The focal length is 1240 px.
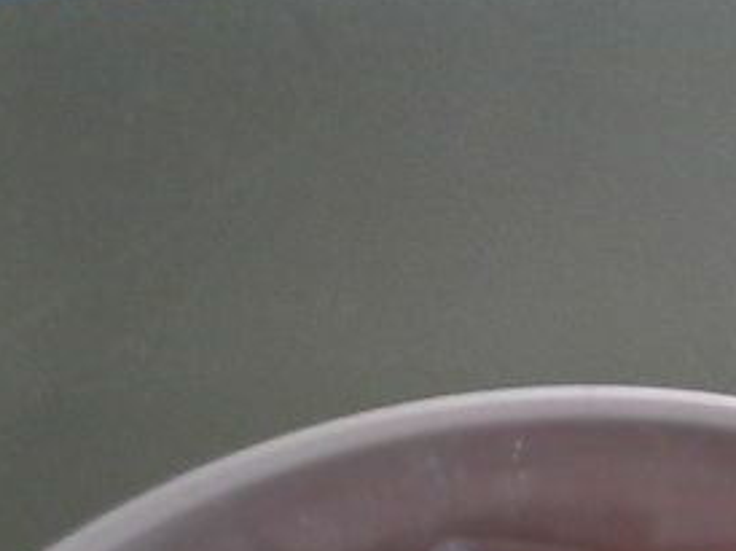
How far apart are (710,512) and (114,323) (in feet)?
0.405

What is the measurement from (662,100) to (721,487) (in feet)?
0.345

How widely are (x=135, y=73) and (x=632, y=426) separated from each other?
145 millimetres

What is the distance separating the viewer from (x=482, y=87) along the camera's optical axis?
0.774ft

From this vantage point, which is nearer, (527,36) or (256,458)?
(256,458)

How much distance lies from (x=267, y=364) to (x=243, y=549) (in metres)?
0.088

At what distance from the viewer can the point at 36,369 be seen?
23.6 cm

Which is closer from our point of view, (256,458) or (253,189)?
(256,458)

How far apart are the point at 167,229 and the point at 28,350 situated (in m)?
0.034

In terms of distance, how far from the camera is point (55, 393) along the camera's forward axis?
0.235m

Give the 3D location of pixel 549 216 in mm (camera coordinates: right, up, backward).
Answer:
(34, 11, -231)

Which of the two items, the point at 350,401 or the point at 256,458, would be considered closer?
the point at 256,458

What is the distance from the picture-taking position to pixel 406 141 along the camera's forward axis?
23.6 cm

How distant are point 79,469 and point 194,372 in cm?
2.7

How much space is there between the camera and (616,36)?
23.5cm

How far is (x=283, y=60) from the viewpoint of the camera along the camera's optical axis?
241 millimetres

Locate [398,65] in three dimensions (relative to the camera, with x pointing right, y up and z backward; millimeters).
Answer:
(6, 39, -238)

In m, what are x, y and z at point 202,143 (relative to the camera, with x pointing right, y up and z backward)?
(-0.031, 0.024, -0.240)

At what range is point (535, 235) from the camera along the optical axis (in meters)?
0.230

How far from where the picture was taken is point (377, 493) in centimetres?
14.3

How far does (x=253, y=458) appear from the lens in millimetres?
128
